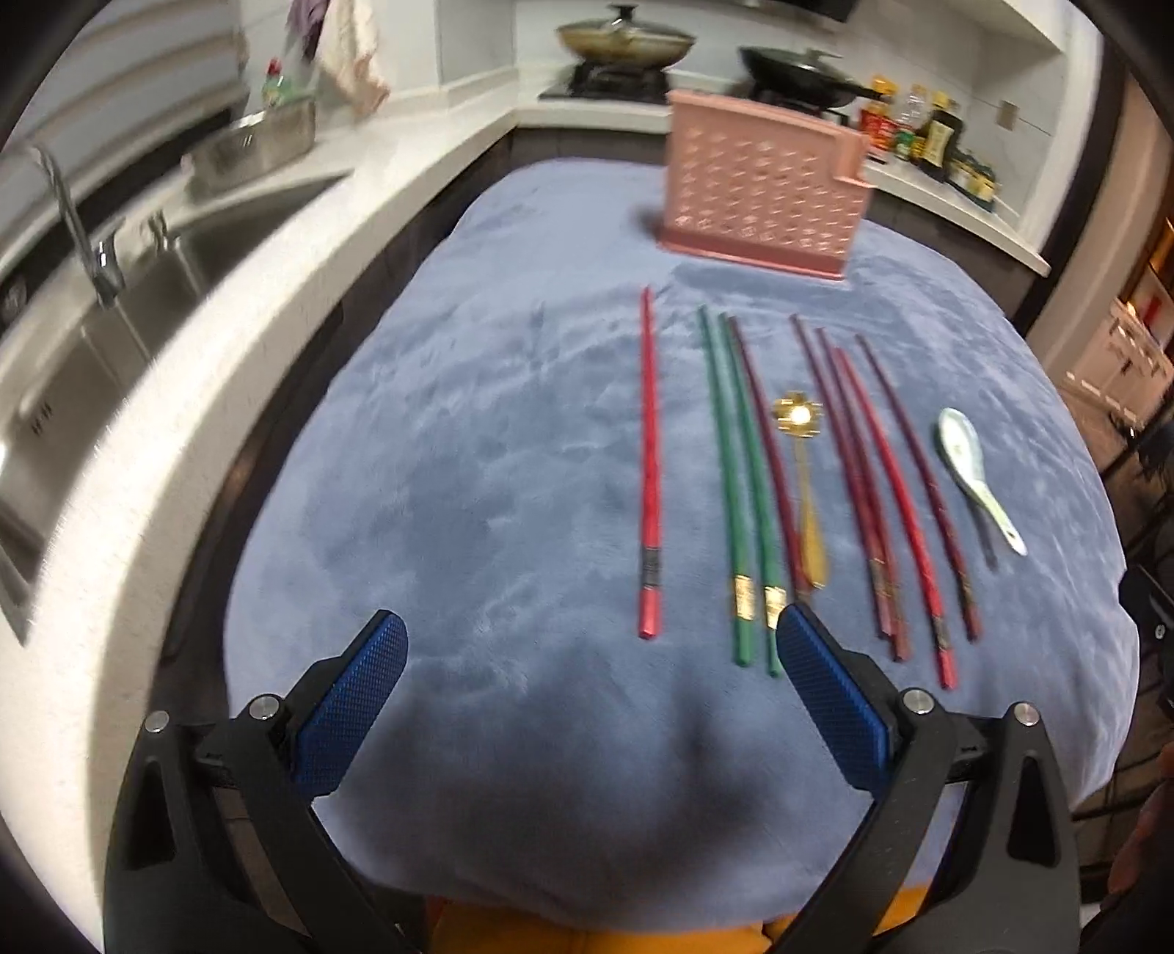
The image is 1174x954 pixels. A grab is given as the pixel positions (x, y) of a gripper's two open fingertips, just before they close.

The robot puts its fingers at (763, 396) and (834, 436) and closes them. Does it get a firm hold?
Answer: No

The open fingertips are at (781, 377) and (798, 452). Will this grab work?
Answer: Yes

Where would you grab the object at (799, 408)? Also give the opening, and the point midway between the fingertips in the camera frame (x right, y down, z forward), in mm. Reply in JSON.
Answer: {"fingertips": [[774, 441], [814, 389]], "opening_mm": 61, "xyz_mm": [124, -37, 247]}

